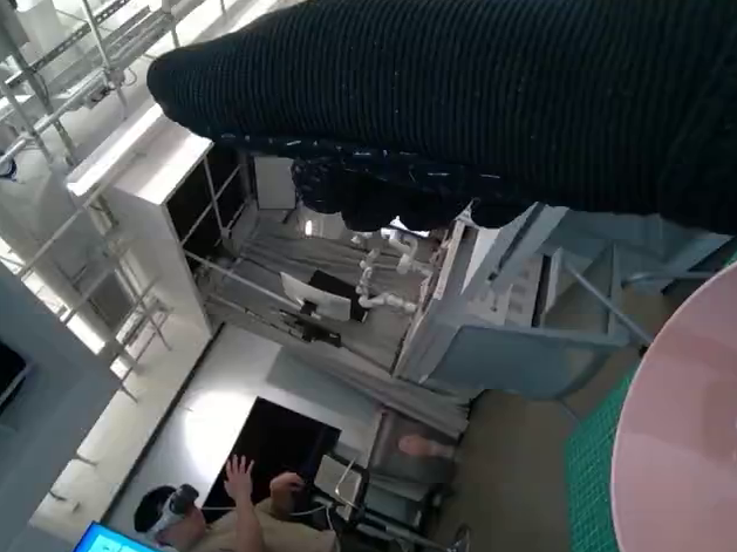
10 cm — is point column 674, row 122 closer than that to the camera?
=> Yes.
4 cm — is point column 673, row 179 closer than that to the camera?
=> No.
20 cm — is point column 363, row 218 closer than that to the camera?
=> Yes.
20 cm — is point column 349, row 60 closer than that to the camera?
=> Yes.
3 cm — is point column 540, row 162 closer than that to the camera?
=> No.
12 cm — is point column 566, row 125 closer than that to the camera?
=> Yes.
